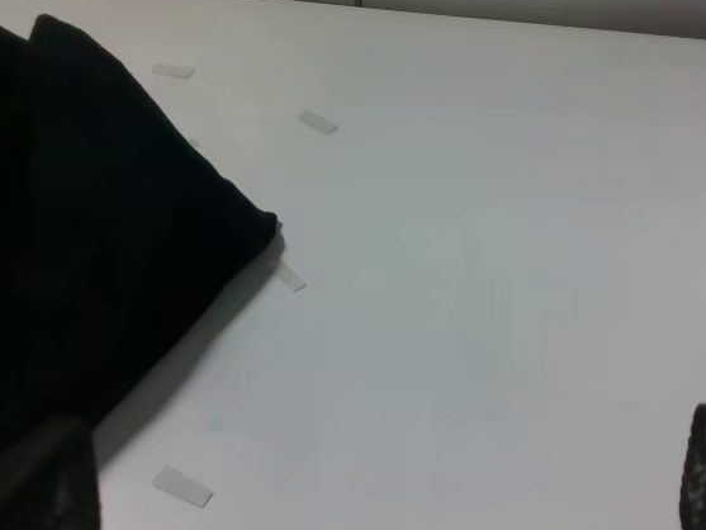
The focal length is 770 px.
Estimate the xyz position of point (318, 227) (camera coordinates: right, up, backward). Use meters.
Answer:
(-0.023, 0.025, -0.513)

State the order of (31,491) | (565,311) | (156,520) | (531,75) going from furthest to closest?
(531,75)
(565,311)
(156,520)
(31,491)

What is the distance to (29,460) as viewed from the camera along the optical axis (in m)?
0.101

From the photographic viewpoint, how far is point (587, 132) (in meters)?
0.584

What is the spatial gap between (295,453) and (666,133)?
0.378 meters

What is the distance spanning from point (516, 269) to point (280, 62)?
27.5cm

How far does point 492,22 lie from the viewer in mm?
682

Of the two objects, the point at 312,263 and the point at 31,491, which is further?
the point at 312,263

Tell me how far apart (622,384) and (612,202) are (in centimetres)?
15.3

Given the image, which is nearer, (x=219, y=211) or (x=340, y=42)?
(x=219, y=211)

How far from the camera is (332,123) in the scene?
586 millimetres

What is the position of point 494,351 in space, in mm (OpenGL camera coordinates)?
(82, -50, -447)

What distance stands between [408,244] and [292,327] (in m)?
0.100

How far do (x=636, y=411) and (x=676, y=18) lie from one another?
1.362ft

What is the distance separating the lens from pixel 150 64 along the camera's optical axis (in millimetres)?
631

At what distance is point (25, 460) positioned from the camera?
3.95 inches

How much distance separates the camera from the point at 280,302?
18.54 inches

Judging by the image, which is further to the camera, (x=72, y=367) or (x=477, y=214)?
(x=477, y=214)

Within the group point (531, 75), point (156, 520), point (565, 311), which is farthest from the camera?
point (531, 75)

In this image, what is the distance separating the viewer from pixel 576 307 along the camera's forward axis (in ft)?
1.542

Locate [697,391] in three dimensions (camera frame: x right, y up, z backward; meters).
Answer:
(0.192, -0.070, -0.430)

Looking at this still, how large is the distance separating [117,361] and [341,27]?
1.283ft

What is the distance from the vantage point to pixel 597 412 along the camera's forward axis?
0.420 metres
